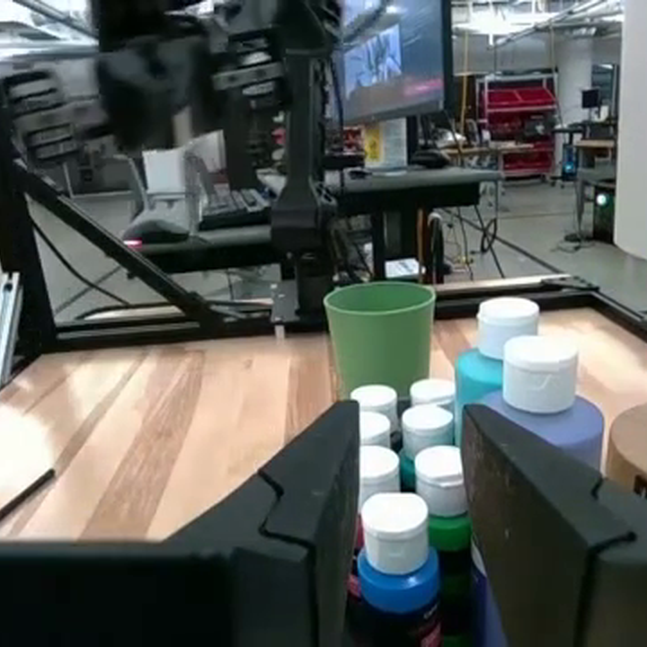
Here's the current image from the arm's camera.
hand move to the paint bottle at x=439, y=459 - 3 centimeters right, 9 centimeters down, 13 centimeters forward.
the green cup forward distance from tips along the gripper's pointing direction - 30 centimeters.
